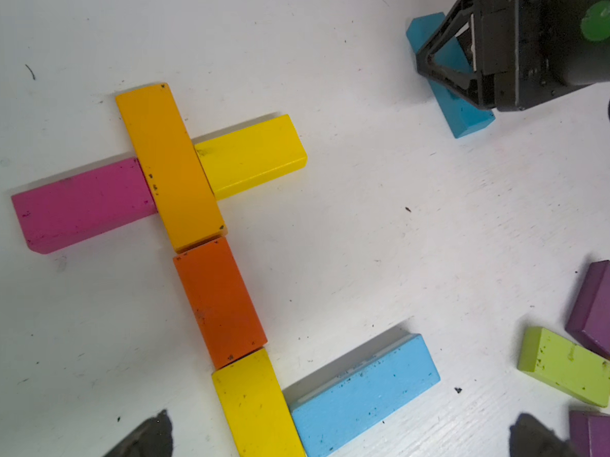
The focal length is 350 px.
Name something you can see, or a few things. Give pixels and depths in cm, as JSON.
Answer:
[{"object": "orange block", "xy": [221, 302], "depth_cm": 19.0}, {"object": "magenta block", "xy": [81, 203], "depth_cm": 19.2}, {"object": "light blue block", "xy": [365, 398], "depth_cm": 18.8}, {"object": "yellow block", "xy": [251, 156], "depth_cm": 21.2}]

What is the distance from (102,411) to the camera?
0.604ft

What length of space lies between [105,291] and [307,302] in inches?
4.29

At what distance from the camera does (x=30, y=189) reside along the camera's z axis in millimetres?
205

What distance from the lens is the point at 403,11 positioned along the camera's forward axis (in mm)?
273

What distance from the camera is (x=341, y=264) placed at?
219mm

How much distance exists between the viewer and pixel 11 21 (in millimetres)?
226

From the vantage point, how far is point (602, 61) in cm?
15.0

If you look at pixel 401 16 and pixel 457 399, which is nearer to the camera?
pixel 457 399

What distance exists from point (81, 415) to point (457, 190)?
256 millimetres

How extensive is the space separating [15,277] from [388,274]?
204mm

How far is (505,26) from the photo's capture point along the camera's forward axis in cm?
17.3

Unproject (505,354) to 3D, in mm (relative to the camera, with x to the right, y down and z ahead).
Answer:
(138, 81, 221)

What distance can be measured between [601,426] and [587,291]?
0.275ft

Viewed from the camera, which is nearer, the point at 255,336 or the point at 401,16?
the point at 255,336

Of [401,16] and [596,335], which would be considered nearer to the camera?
[596,335]

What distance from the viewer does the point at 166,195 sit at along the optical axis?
7.82 inches

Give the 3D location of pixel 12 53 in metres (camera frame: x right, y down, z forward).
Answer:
(-0.167, -0.095, 0.221)
